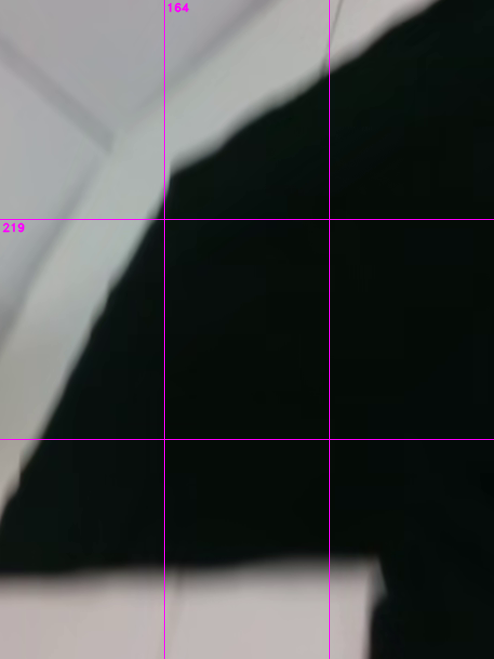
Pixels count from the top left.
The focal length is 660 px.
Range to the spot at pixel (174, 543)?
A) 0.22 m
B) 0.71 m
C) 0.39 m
C
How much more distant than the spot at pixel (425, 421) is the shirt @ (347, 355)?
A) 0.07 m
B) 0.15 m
A
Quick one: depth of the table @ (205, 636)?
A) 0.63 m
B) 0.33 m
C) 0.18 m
B
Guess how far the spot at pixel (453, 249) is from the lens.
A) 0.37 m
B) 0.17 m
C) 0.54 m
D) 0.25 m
A
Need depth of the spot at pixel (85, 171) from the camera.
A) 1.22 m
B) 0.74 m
A
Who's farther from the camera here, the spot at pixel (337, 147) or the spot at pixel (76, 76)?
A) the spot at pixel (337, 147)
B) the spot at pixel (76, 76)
B
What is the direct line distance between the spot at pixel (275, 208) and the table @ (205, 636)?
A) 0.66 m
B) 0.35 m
B
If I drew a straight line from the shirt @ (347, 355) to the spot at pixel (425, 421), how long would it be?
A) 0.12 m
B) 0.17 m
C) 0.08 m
C
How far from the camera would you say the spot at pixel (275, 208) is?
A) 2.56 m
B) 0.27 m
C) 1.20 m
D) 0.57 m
D
